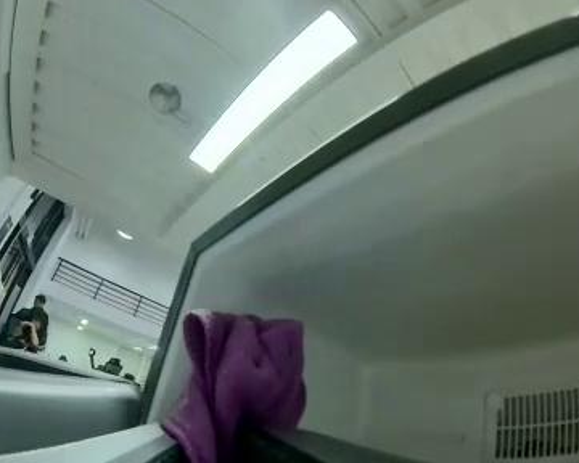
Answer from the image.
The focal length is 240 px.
Q: How far from the camera would you say the purple cloth seen at (234, 397) is (millimetres)?
A: 75
Q: Could you tell me how far apart the purple cloth seen at (234, 397) and the point at (171, 452) really are (millimetres)?
A: 31
Q: The point at (290, 158) vs the point at (185, 241), which is nearer the lens?
A: point at (290, 158)
Q: Now determine: the point at (168, 166) or the point at (201, 410), which is farther from the camera?
A: point at (168, 166)
Q: Which is farther from the spot the photo was taken from, the point at (118, 450) or the point at (219, 97)?
A: point at (219, 97)
Q: Please report the distance between the lens and the point at (171, 452). In millimetres, please.
A: 52
